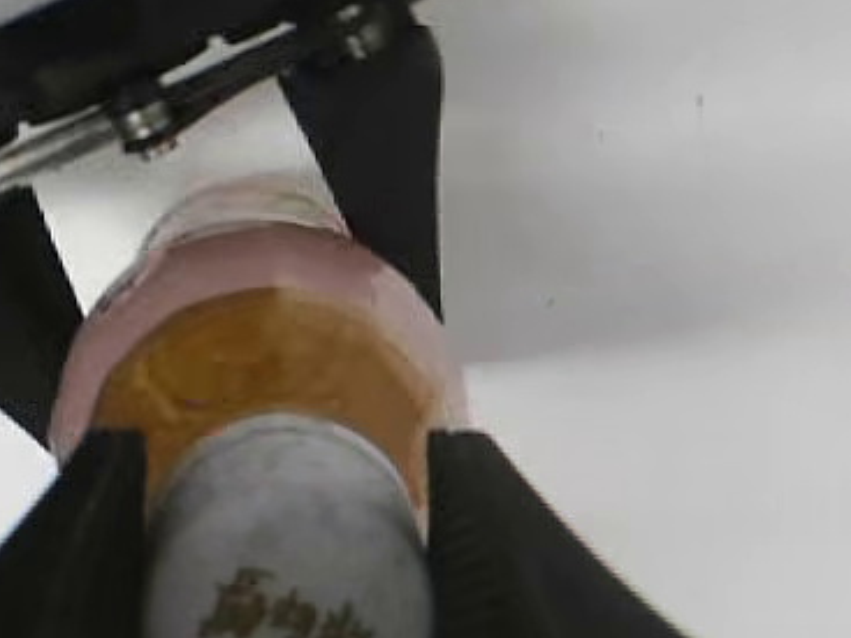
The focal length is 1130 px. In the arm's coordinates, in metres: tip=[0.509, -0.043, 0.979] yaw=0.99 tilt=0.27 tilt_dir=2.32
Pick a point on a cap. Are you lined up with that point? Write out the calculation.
Cap: at (286, 581)
Spot straight below the gripper: (291, 521)
Gap right in the image ≈ -0.002 m
Gap up in the image ≈ 0.001 m
Image right, in the arm's axes = (cos(yaw), sin(yaw)) = (cos(0.99), sin(0.99)) = (0.549, 0.836)
Image up, in the arm's axes = (-sin(yaw), cos(yaw)) = (-0.836, 0.549)
Move = gap right × image right + gap up × image up = -0.002 × (0.549, 0.836) + 0.001 × (-0.836, 0.549) = (-0.002, -0.001) m
Goal = tip + move = (0.509, -0.043) + (-0.002, -0.001) = (0.507, -0.044) m
Length of the move = √((-0.002)² + (-0.001)²) = 0.002 m
Lined up (within 0.02 m)? 0.002 < 0.02, so yes
